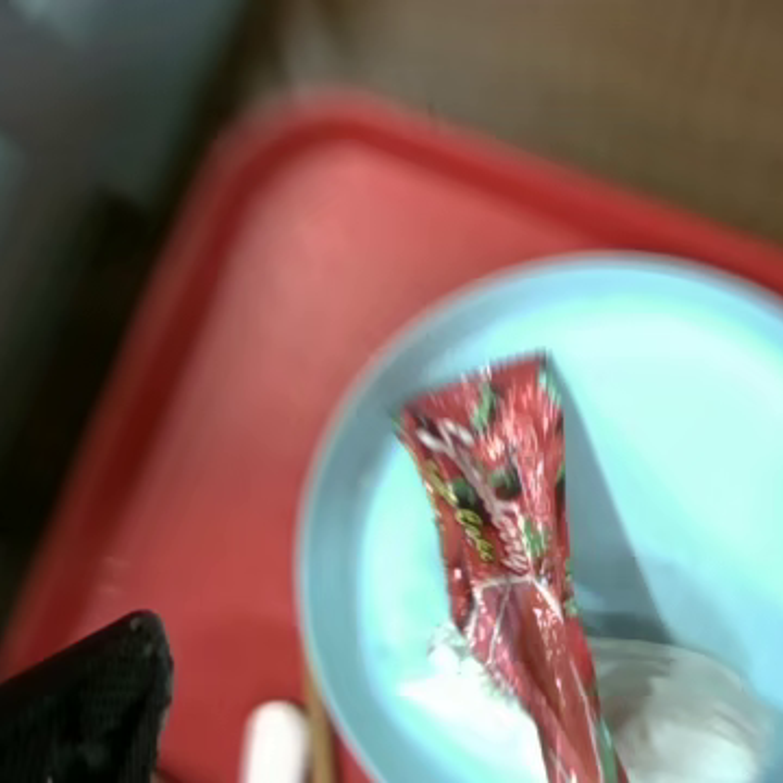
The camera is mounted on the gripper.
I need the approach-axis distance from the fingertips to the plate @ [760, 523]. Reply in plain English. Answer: Depth-wise, along the approach, the plate lies in front of the fingers by 4.1in.
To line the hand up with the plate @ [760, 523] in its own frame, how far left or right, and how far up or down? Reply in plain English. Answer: The sideways and vertical offset from the gripper's axis to the plate @ [760, 523] is 3.2in to the right and 2.1in down.
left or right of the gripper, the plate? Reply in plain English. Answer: With respect to the fingers, the plate is located on the right.
